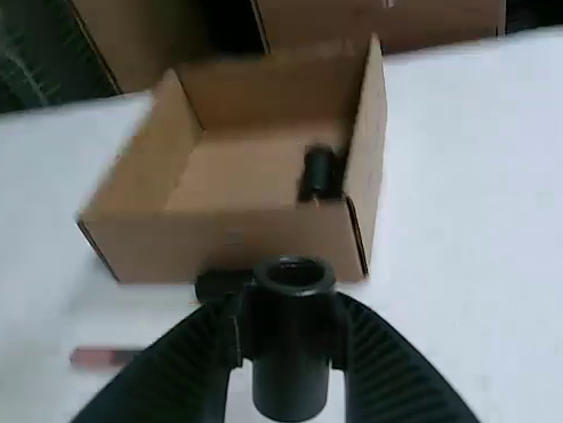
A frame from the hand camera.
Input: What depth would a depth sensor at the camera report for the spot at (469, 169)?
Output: 30.2 cm
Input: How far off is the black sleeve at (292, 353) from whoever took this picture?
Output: 12.5 cm
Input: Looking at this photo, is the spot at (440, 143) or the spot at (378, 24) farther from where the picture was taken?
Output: The spot at (378, 24)
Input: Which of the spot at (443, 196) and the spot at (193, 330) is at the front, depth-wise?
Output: The spot at (193, 330)
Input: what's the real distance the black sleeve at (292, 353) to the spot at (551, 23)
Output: 197.4 cm
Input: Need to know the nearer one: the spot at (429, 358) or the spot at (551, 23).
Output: The spot at (429, 358)
